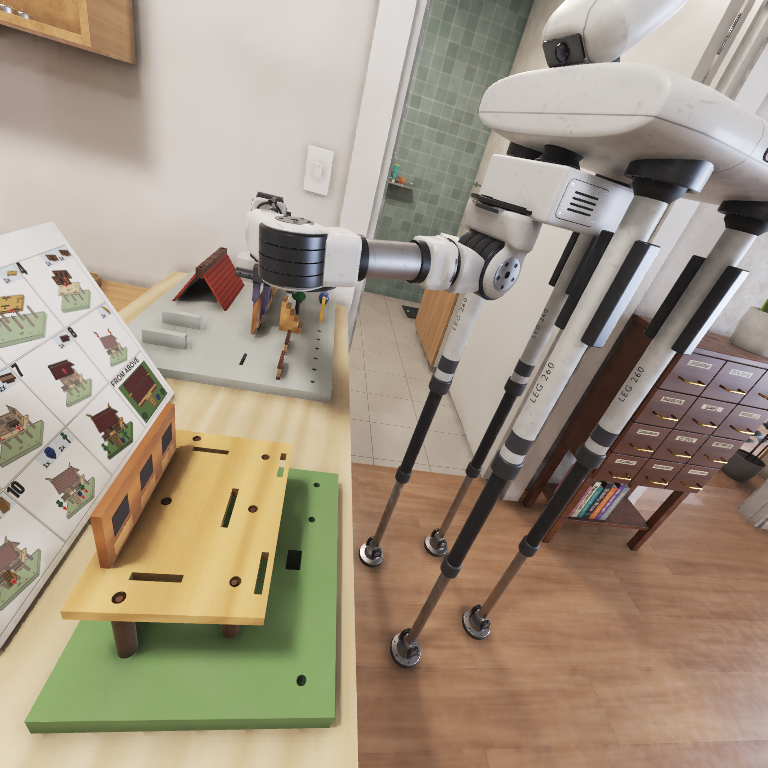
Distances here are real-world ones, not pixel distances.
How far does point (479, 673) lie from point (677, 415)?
110.4 cm

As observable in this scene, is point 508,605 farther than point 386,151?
Yes

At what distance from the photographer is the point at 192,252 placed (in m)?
1.19

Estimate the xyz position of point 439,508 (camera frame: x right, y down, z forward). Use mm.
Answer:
(254, 570, 1757)

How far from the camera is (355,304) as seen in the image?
1.32m

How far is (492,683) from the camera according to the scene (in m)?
1.19

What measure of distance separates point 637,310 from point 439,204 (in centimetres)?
282.0

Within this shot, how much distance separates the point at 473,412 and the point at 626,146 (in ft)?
5.98

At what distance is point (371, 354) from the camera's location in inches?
115.10

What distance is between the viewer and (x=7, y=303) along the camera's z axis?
0.43 meters

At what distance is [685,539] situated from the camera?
2003mm

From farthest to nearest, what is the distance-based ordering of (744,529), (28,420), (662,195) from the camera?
(744,529) → (662,195) → (28,420)

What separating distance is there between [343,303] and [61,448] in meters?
0.95

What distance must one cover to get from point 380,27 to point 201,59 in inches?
17.75

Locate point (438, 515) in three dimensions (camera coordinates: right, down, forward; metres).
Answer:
(0.244, 0.589, 1.719)

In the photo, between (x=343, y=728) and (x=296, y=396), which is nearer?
(x=343, y=728)

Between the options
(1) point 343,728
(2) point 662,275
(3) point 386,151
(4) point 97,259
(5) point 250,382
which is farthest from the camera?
(2) point 662,275

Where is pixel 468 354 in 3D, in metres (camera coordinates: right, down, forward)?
(0.550, -0.192, 2.497)

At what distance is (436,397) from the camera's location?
1065 millimetres

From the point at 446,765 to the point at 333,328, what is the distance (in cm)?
118.8

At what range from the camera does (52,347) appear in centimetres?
47.4

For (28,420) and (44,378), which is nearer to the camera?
(28,420)

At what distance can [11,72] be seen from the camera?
937 millimetres
